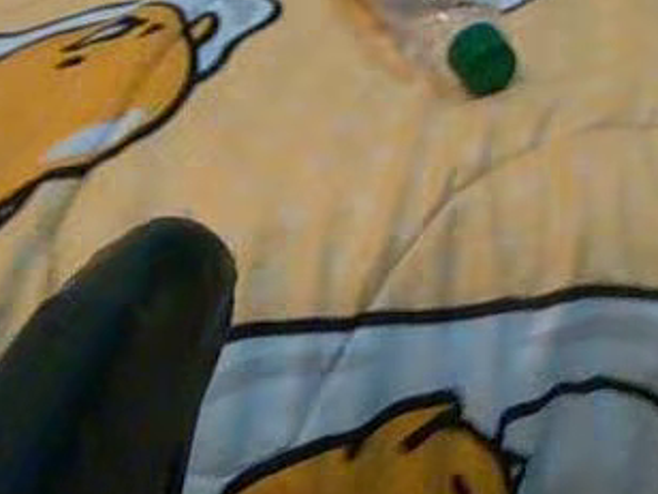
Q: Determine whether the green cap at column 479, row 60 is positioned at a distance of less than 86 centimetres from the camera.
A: yes
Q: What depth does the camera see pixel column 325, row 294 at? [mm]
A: 305 millimetres
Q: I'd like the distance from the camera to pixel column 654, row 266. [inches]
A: 12.9 inches
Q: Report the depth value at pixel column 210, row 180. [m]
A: 0.331 metres
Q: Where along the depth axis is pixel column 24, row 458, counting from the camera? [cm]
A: 6.4 centimetres
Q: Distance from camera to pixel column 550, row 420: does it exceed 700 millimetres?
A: no
